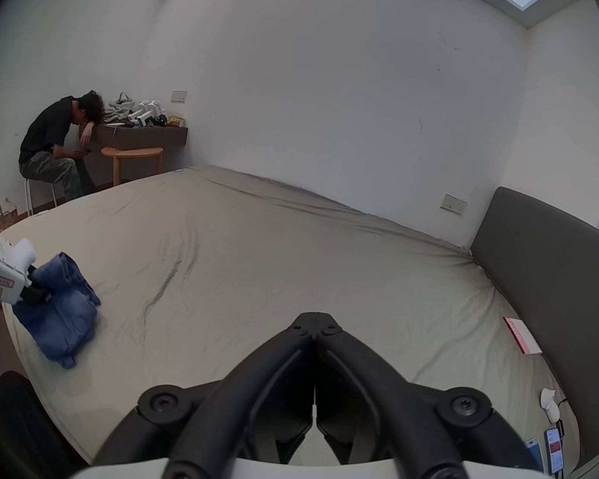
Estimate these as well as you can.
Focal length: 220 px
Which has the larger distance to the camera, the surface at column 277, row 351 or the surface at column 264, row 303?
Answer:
The surface at column 264, row 303.
